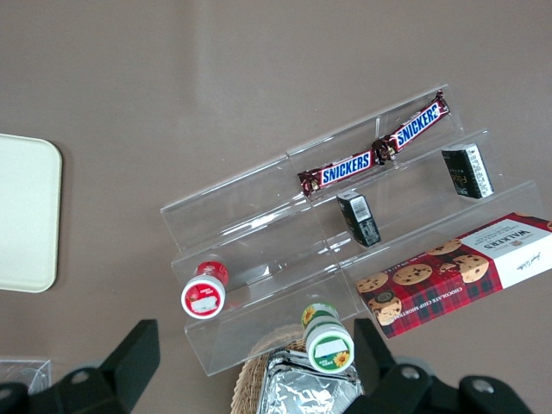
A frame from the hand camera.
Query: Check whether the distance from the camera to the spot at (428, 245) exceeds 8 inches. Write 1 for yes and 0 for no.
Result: 1
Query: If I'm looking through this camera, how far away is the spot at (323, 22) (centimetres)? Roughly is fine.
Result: 55
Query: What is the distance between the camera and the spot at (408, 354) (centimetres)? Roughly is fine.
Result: 63
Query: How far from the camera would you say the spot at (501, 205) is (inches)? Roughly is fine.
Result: 22
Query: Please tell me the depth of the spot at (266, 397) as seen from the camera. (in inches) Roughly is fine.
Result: 20
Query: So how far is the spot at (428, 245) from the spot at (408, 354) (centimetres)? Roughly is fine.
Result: 25
